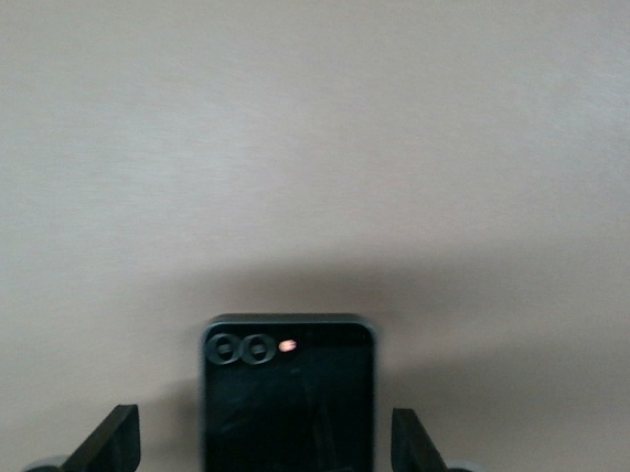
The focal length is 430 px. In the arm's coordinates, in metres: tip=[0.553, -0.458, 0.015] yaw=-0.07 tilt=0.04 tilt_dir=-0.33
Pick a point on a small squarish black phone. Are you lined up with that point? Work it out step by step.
Small squarish black phone: at (288, 427)
Where the gripper would land: (266, 415)
Gap right in the picture ≈ 0.008 m
Gap up in the picture ≈ -0.004 m
Picture right, in the arm's axes = (cos(yaw), sin(yaw)) = (cos(-0.07), sin(-0.07)) = (0.998, -0.070)
Picture up, in the arm's axes = (-sin(yaw), cos(yaw)) = (0.070, 0.998)
Move = gap right × picture right + gap up × picture up = 0.008 × (0.998, -0.070) + (-0.004) × (0.070, 0.998) = (0.008, -0.005) m
Goal = tip + move = (0.553, -0.458) + (0.008, -0.005) = (0.561, -0.463) m
Distance to move = √(0.008² + (-0.005)²) = 0.009 m
Lined up (within 0.02 m)? 0.009 < 0.02, so yes
